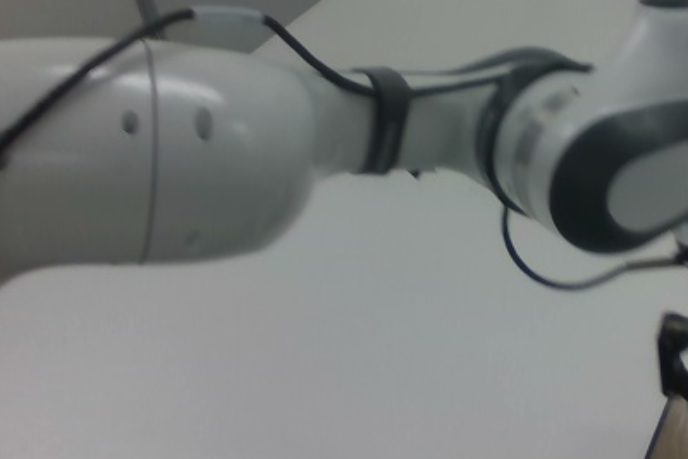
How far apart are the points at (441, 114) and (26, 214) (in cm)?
27.0
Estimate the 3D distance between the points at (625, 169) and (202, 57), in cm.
22.6
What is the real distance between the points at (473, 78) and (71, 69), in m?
0.27
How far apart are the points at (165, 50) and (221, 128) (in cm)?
4.9
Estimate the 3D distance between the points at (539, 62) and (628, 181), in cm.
11.8
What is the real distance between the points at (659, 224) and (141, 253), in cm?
27.3
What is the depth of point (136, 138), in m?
0.46
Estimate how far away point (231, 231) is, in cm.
48.4
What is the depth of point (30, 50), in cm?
46.2
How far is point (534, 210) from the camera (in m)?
0.60
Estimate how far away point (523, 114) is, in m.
0.60
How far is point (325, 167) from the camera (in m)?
0.60
